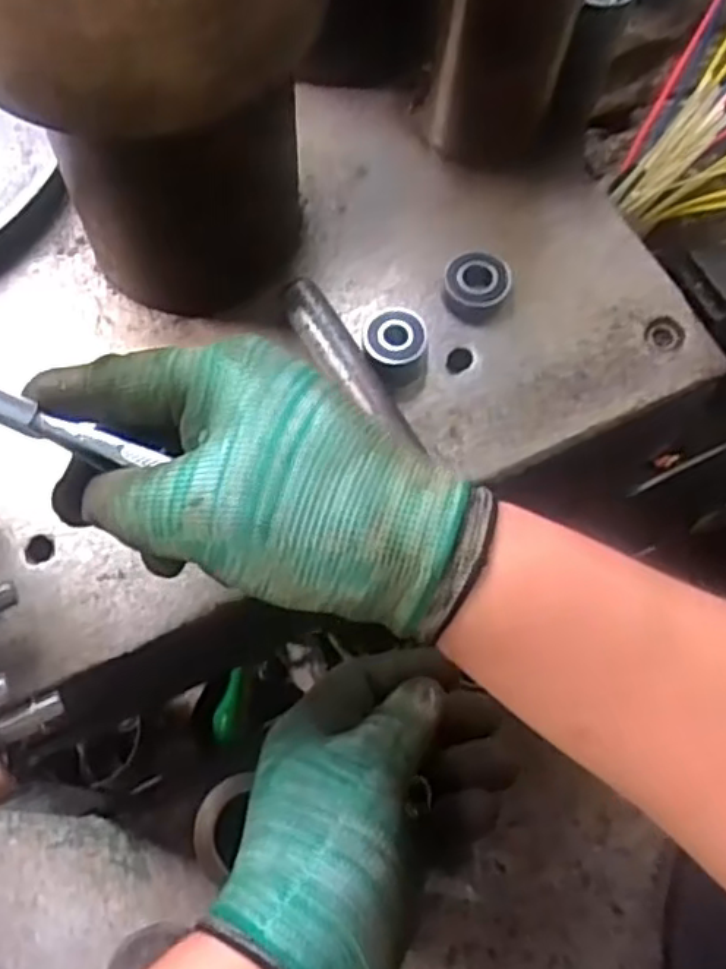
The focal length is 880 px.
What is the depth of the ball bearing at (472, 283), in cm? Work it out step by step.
Opposite edges: (476, 252), (476, 324)
Actual size ≈ 3.6 cm
Apparent size = 324 − 252 = 72 px
Distance from the camera = focal length × actual size ÷ apparent size = 880 × 3.6 ÷ 72 = 44.0 cm
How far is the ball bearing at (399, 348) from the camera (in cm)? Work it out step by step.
Opposite edges: (396, 308), (396, 388)
Actual size ≈ 3.9 cm
Apparent size = 388 − 308 = 80 px
Distance from the camera = focal length × actual size ÷ apparent size = 880 × 3.9 ÷ 80 = 42.9 cm
